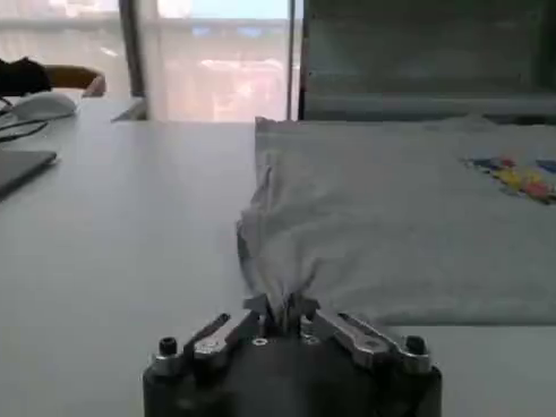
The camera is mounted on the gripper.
Question: From the camera, how far is pixel (x=13, y=162)?
1. 5 cm 2. 19 cm 3. 40 cm 4. 9 cm
Answer: 3

Question: distance from camera to pixel (x=514, y=218)?
1. 34 cm 2. 9 cm 3. 67 cm 4. 18 cm
Answer: 1

Question: Farther one, pixel (x=429, y=295) or pixel (x=66, y=69)?
1. pixel (x=429, y=295) 2. pixel (x=66, y=69)
Answer: 2

Question: Which is the far one, pixel (x=148, y=203) or pixel (x=264, y=77)?
1. pixel (x=264, y=77) 2. pixel (x=148, y=203)
Answer: 1

Question: What distance is pixel (x=387, y=146) from the camera at?
1. 117 cm 2. 52 cm 3. 78 cm 4. 175 cm
Answer: 2

Question: How far from pixel (x=148, y=203) is pixel (x=387, y=146)?
1. 54 cm 2. 33 cm
Answer: 2

Question: Estimate how far pixel (x=66, y=69) lies from pixel (x=429, y=295) in the physical scene.
1. 79 cm 2. 53 cm 3. 118 cm 4. 175 cm
Answer: 4

Question: Pixel (x=514, y=218) is how far from pixel (x=264, y=77)?
1. 147 cm 2. 383 cm 3. 237 cm 4. 91 cm
Answer: 1

